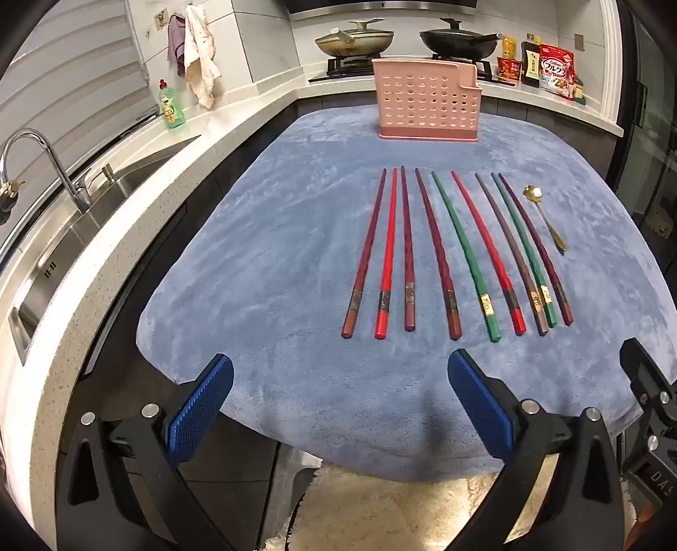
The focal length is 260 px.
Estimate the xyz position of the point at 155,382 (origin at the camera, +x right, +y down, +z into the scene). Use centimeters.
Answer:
(-25.1, 14.7, 27.5)

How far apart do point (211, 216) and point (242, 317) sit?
188 millimetres

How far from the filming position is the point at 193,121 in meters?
0.703

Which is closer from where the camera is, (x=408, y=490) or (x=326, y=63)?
(x=408, y=490)

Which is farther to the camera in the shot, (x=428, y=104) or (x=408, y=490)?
(x=428, y=104)

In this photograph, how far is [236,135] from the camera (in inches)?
17.70

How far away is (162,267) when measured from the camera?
0.305 metres

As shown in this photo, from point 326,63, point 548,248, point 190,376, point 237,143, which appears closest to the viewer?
point 190,376

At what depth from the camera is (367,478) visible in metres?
0.146

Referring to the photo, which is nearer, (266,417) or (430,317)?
(266,417)

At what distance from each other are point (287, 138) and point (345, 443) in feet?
1.725

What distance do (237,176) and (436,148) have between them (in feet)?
1.276

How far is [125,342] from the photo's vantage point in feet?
0.771

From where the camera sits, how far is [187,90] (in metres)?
0.691

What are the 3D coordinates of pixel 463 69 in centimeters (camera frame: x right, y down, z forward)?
(22.6, -37.2, 32.5)

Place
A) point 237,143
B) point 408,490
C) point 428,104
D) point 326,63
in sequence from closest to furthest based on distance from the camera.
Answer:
point 408,490, point 428,104, point 237,143, point 326,63

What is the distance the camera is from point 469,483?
0.122m

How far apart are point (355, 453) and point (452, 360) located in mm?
93

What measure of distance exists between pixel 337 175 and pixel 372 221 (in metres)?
0.115

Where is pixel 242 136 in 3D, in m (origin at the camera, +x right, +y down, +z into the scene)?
(-0.202, -0.292, 0.470)

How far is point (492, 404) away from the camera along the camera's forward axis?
69mm

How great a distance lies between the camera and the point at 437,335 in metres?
0.179

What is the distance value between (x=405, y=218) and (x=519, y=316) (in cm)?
15.0
